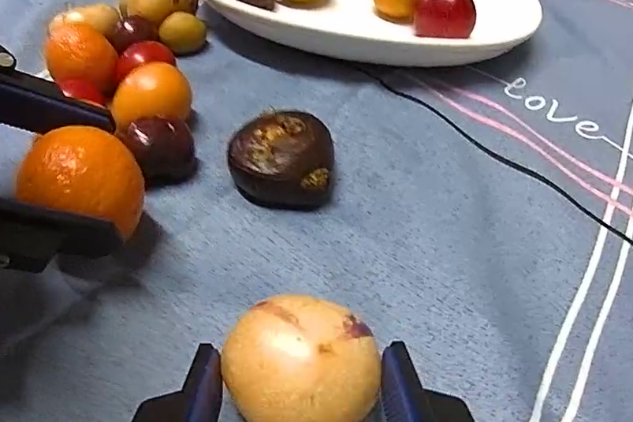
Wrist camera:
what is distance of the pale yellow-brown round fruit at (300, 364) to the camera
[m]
0.107m.
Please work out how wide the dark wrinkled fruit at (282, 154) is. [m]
0.042m.
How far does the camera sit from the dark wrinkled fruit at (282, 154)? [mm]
187mm.
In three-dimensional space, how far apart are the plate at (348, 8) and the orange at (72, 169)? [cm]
24.3cm.
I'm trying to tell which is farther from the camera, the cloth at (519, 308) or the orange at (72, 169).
The cloth.
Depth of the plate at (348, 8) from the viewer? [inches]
12.2in.
